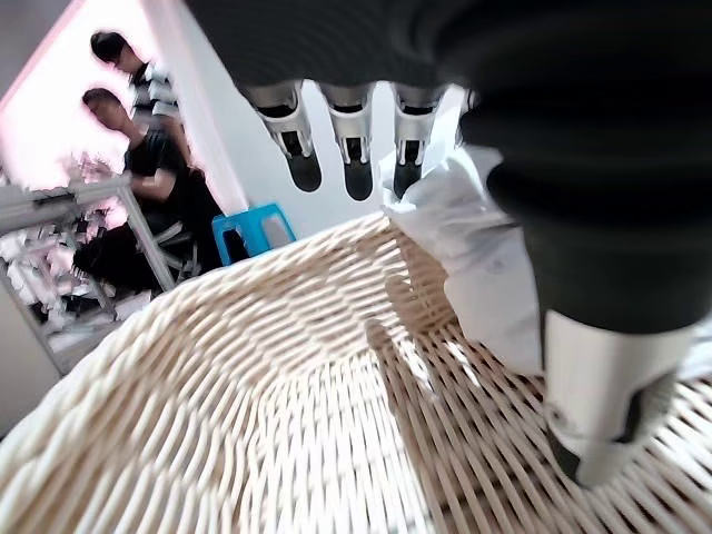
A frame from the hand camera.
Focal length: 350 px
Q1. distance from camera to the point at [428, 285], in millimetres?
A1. 201 millimetres

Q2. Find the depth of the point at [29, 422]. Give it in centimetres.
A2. 10.3 centimetres

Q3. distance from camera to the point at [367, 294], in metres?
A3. 0.200 metres

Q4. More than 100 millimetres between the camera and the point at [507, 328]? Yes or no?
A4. Yes

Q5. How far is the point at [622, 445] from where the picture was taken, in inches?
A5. 2.7 inches

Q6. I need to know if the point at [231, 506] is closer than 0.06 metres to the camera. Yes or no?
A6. No

